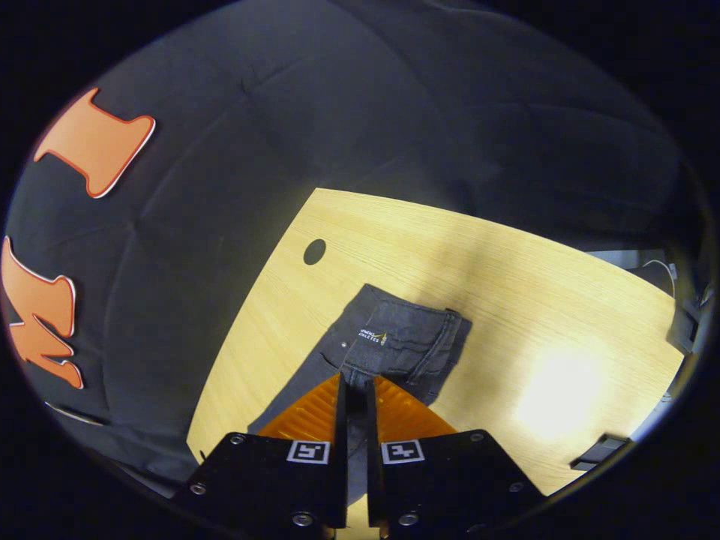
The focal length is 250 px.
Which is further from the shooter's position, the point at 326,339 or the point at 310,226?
the point at 310,226

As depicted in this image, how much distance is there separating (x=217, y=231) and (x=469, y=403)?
468 millimetres

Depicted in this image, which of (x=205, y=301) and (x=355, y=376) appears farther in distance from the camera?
(x=205, y=301)

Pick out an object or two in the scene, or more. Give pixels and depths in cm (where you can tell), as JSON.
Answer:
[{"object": "waist", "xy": [403, 340]}, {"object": "black cloth wall", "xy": [319, 112], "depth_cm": 38.7}]

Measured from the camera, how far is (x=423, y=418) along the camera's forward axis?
0.271ft

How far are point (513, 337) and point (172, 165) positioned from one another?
1.724 ft

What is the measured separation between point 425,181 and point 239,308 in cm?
59.7

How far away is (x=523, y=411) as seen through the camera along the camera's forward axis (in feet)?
0.49

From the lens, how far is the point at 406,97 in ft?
1.30

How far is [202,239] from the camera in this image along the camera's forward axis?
352mm

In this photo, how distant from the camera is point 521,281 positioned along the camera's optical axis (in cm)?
21.3

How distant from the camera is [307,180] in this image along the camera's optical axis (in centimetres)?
48.9

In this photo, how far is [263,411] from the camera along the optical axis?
1.072 feet

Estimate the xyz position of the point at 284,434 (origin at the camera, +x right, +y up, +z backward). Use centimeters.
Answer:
(-2.9, -7.4, -7.0)

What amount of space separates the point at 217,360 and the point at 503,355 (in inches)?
23.46

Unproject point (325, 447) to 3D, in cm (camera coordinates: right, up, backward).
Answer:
(-1.1, -6.7, -5.9)

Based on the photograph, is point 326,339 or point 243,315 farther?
point 243,315

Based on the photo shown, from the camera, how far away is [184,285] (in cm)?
35.5
